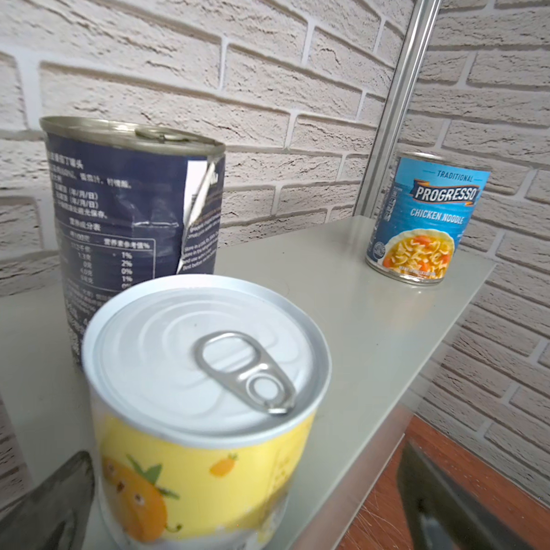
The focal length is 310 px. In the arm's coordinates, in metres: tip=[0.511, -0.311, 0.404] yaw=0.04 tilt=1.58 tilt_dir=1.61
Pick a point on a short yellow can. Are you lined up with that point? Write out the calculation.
Short yellow can: pixel (207, 363)
Where the gripper would land, going straight down: (244, 466)
Gap right in the picture ≈ -0.014 m
Gap up in the picture ≈ 0.010 m
Picture right, in the arm's axes = (cos(yaw), sin(yaw)) = (cos(0.04), sin(0.04)) = (0.999, 0.040)
Picture up, in the arm's axes = (-sin(yaw), cos(yaw)) = (-0.040, 0.999)
Move = gap right · picture right + gap up · picture up = -0.014 · (0.999, 0.040) + 0.010 · (-0.040, 0.999) = (-0.014, 0.009) m
Goal = tip + move = (0.511, -0.311) + (-0.014, 0.009) = (0.497, -0.302) m
Distance to move = √((-0.014)² + 0.009²) = 0.017 m
Lined up (within 0.02 m)? 0.017 < 0.02, so yes
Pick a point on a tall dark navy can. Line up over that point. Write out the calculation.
Tall dark navy can: pixel (137, 180)
Where the gripper would land, going straight down: (244, 466)
Gap right in the picture ≈ -0.046 m
Gap up in the picture ≈ 0.054 m
Picture right, in the arm's axes = (cos(yaw), sin(yaw)) = (cos(0.04), sin(0.04)) = (0.999, 0.040)
Picture up, in the arm's axes = (-sin(yaw), cos(yaw)) = (-0.040, 0.999)
Move = gap right · picture right + gap up · picture up = -0.046 · (0.999, 0.040) + 0.054 · (-0.040, 0.999) = (-0.048, 0.052) m
Goal = tip + move = (0.511, -0.311) + (-0.048, 0.052) = (0.463, -0.259) m
Distance to move = √((-0.048)² + 0.052²) = 0.071 m
Lined up to begin with (within 0.02 m)? 0.071 ≥ 0.02, so no
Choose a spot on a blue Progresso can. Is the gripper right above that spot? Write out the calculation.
Blue Progresso can: pixel (437, 188)
Where the gripper would land, going straight down: (244, 466)
Gap right in the picture ≈ 0.172 m
Gap up in the picture ≈ 0.228 m
Picture right, in the arm's axes = (cos(yaw), sin(yaw)) = (cos(0.04), sin(0.04)) = (0.999, 0.040)
Picture up, in the arm's axes = (-sin(yaw), cos(yaw)) = (-0.040, 0.999)
Move = gap right · picture right + gap up · picture up = 0.172 · (0.999, 0.040) + 0.228 · (-0.040, 0.999) = (0.163, 0.235) m
Goal = tip + move = (0.511, -0.311) + (0.163, 0.235) = (0.674, -0.076) m
Distance to move = √(0.163² + 0.235²) = 0.286 m
Lined up (within 0.02 m)? 0.286 ≥ 0.02, so no
